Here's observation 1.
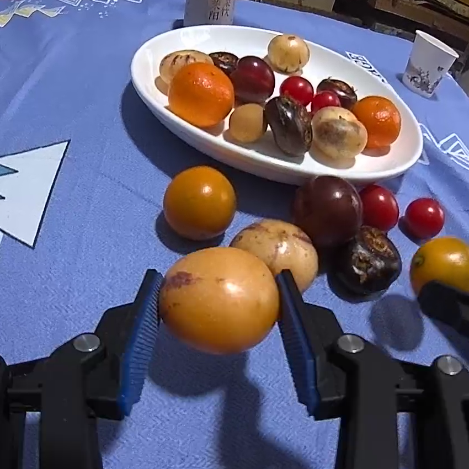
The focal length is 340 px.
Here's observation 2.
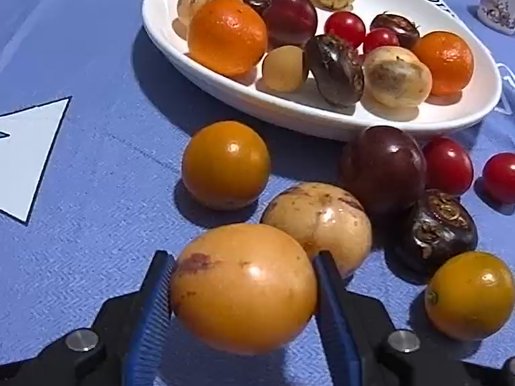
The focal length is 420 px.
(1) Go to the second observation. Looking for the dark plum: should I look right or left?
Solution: Right.
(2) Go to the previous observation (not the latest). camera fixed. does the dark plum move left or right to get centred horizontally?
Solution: Left.
